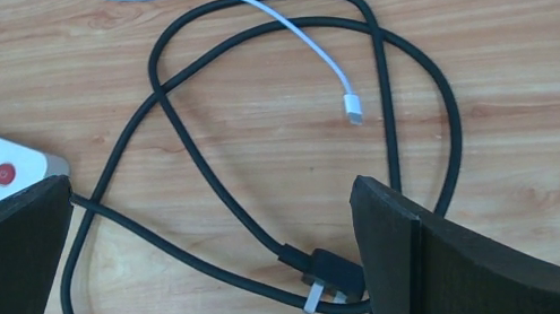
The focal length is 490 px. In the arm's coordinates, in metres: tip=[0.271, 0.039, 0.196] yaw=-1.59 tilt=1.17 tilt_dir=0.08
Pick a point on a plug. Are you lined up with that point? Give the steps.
Plug: pixel (334, 277)
Where the gripper would land if lowered straight down: (283, 232)
Gap right in the image: about 0.032 m
Gap up in the image: about -0.028 m
Image right, in the arm's axes = (cos(yaw), sin(yaw)) = (cos(-1.59), sin(-1.59)) = (-0.019, -1.000)
Image up, in the arm's axes = (-sin(yaw), cos(yaw)) = (1.000, -0.019)
Move = gap right * image right + gap up * image up = 0.032 * (-0.019, -1.000) + (-0.028) * (1.000, -0.019) = (-0.029, -0.031) m
Goal = tip + move = (0.271, 0.039) + (-0.029, -0.031) = (0.242, 0.008) m
Distance to move = sqrt((-0.029)^2 + (-0.031)^2) = 0.042 m
Lined up (within 0.02 m)? 0.042 >= 0.02, so no
